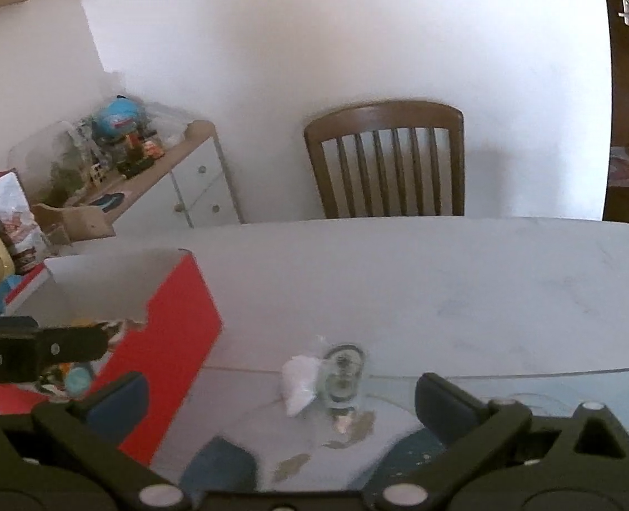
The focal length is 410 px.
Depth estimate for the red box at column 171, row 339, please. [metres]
Around 0.378 m.
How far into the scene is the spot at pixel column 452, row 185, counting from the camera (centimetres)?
Around 112.9 cm.
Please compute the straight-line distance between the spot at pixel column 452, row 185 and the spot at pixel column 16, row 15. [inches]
Around 53.9 in.
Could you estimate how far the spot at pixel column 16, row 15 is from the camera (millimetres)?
Around 807 mm.
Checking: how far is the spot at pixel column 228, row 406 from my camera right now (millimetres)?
Around 372 mm.
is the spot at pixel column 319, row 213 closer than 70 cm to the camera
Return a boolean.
False
